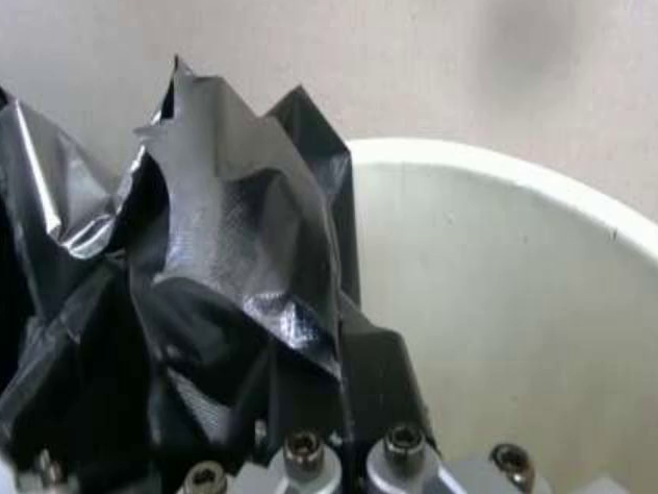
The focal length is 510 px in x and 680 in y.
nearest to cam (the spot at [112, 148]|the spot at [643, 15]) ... the spot at [643, 15]
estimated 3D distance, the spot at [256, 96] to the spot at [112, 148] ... 8 in
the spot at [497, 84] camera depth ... 17 in
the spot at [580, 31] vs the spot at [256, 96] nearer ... the spot at [580, 31]
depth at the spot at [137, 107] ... 21 in
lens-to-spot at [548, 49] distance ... 16 in
